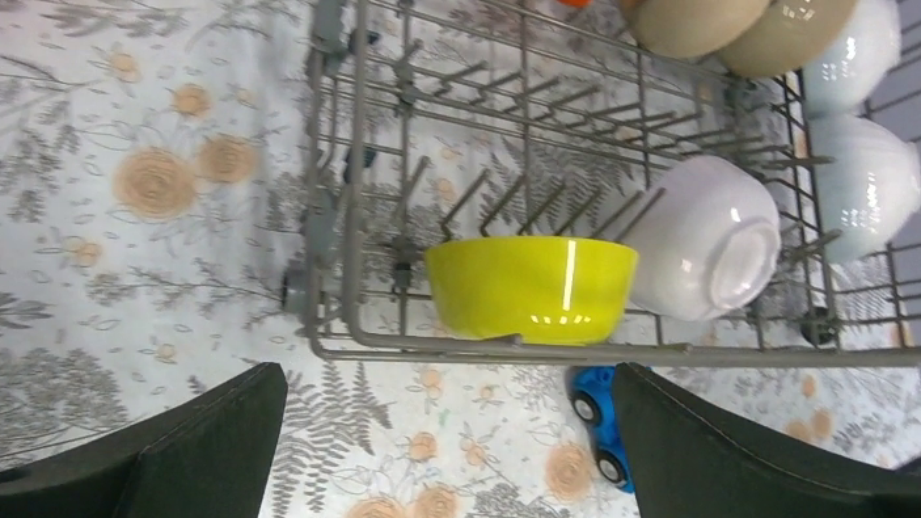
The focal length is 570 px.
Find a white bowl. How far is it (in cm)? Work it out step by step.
Location: (705, 238)
Endpoints: (665, 315), (744, 173)
Apparent size = sqrt((744 - 665)**2 + (315 - 173)**2) = 162 px
True size ~ 9.7 cm
Distance = focal length * true size / apparent size = 570 * 9.7 / 162 = 34.1 cm
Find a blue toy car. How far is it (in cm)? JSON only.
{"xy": [590, 382], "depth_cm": 40.0}
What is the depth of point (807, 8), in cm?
40.6
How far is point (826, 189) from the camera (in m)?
0.417
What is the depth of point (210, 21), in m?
0.338
